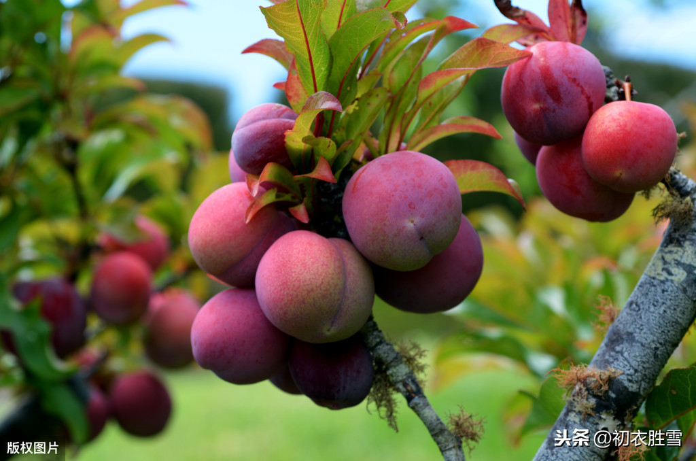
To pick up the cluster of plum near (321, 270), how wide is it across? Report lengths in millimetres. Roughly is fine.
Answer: 135
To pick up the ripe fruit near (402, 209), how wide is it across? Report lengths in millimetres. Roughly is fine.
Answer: 52
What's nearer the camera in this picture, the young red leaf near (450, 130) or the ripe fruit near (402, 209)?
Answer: ripe fruit
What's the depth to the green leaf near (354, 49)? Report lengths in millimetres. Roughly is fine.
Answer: 336
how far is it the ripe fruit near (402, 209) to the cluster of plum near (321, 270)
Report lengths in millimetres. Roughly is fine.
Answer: 43
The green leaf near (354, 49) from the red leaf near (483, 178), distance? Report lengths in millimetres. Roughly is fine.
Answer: 91
